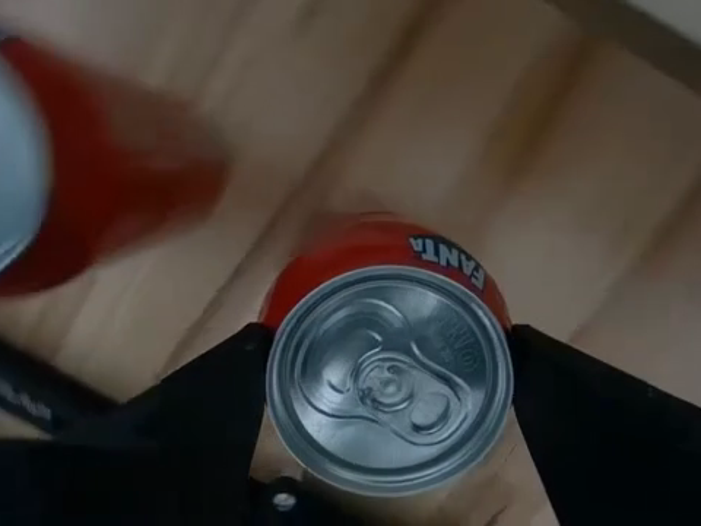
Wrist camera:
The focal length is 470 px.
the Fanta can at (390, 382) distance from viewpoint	10.2 centimeters
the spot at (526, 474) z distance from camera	24.4 centimeters
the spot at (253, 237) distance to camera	21.4 centimeters
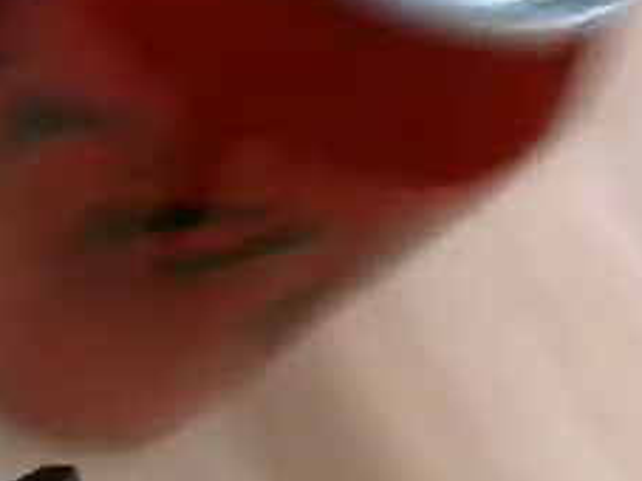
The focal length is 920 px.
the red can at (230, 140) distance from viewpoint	8.7 centimeters
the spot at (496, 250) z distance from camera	23.6 centimeters
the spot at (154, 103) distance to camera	8.8 centimeters
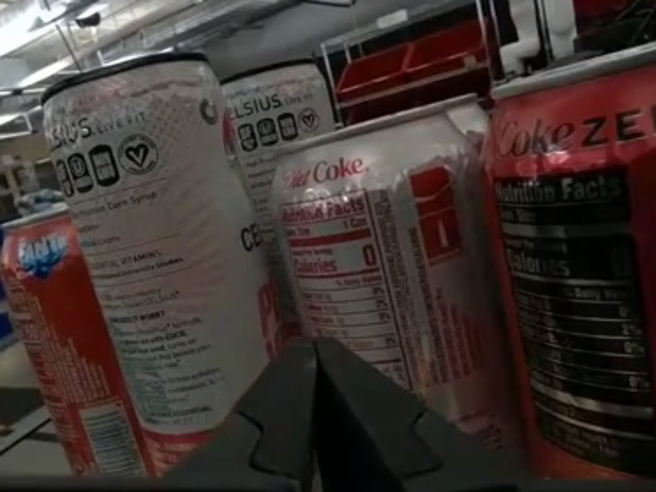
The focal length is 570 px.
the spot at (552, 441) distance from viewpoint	14.3 centimeters
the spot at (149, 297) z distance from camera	16.3 centimeters
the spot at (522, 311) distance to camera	13.8 centimeters
